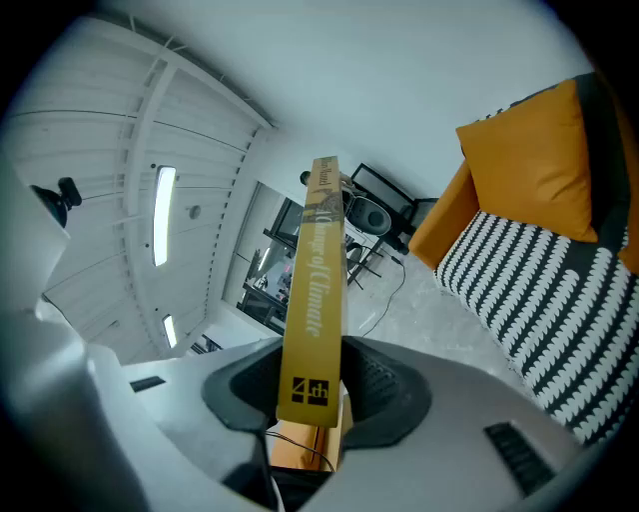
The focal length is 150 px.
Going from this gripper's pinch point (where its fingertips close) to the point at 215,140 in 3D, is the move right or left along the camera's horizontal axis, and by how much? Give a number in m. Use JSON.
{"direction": "left", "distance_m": 1.431}

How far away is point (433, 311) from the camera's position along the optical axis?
2.866ft

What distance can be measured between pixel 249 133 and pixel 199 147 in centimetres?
98.0

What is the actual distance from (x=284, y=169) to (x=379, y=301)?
245.3cm

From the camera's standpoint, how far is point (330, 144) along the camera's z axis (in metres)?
1.826

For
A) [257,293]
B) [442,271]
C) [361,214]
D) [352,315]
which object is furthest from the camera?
[257,293]

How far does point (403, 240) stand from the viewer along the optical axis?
1.752 metres

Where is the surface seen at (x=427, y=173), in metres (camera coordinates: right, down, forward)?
(0.951, -0.771, 1.056)

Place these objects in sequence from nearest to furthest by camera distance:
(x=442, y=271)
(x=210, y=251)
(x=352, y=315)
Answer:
(x=442, y=271), (x=352, y=315), (x=210, y=251)

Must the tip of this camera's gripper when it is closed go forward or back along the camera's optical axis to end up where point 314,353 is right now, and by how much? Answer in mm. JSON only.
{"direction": "back", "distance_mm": 27}

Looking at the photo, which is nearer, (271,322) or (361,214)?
(361,214)

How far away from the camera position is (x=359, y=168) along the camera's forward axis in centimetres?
187.8

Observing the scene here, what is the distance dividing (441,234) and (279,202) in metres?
2.762

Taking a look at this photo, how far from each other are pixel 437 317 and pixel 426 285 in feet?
1.038

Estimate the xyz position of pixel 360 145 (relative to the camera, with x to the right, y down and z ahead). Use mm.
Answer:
(444, -1256, 1379)

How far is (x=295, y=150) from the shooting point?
212.4 cm

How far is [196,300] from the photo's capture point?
9.689 feet

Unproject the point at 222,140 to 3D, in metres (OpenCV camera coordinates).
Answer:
(-1.399, -1.717, 1.586)

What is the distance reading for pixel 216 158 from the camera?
170.8 cm

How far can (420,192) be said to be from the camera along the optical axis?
4.996ft

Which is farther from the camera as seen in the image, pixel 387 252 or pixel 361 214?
pixel 387 252

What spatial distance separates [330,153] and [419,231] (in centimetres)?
210.0

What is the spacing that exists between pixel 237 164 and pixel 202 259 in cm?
197.7

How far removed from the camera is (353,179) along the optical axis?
190.4cm

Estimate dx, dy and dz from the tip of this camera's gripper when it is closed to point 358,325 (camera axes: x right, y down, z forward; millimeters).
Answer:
(478, 733, 1613)

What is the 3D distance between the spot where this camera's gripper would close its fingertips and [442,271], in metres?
0.771

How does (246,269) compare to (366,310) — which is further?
(246,269)
